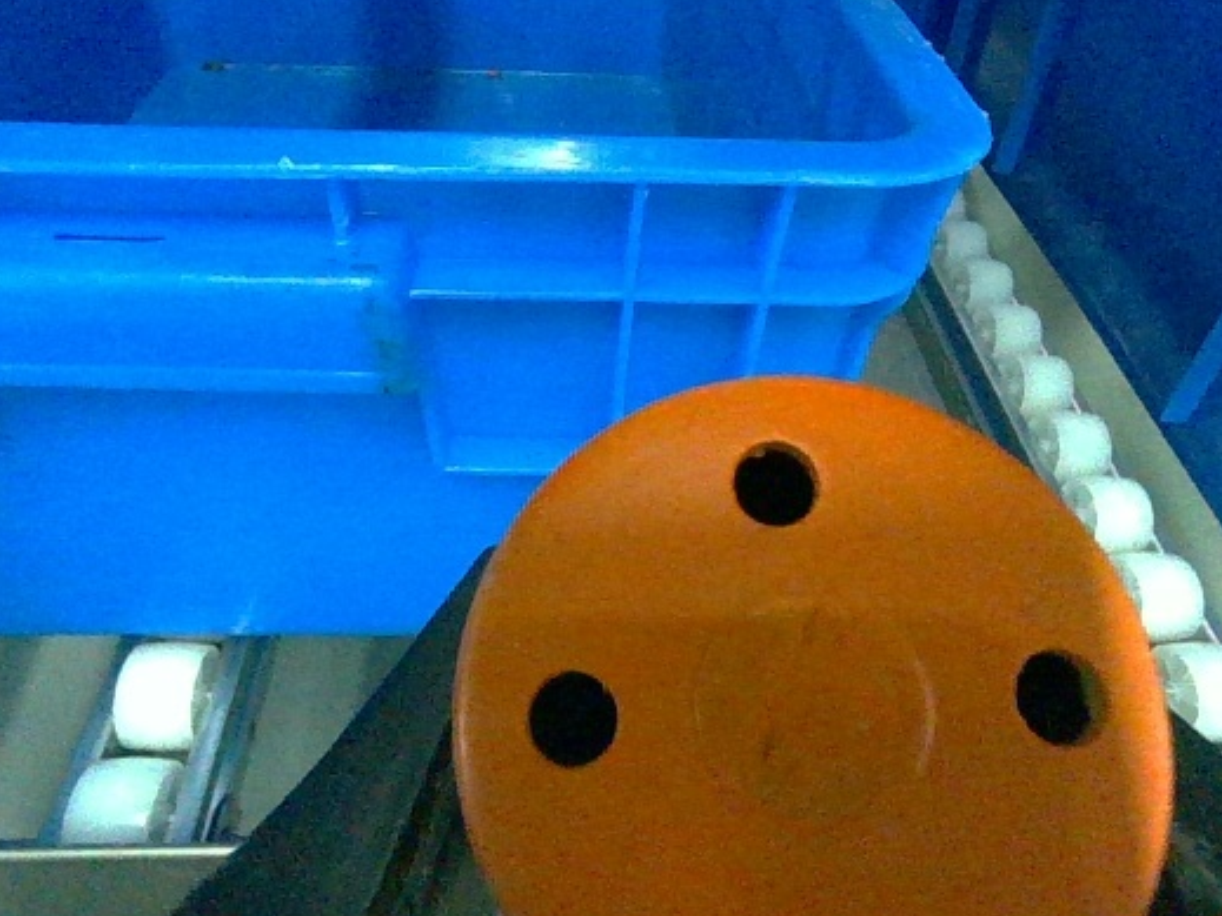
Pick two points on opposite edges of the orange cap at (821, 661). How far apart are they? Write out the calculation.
Physical size: about 4.8 cm
Opposite edges: (457, 661), (1154, 661)
Size in the image = 1154 - 457 = 697 px
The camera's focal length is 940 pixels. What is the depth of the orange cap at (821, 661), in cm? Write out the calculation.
Distance = focal length * physical size / size in the image = 940 * 4.8 / 697 = 6.5 cm
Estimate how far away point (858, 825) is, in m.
0.06
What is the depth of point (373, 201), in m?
0.15
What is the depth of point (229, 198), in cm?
15.3
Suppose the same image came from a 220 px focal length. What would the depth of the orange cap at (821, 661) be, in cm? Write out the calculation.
Distance = focal length * physical size / size in the image = 220 * 4.8 / 697 = 1.5 cm
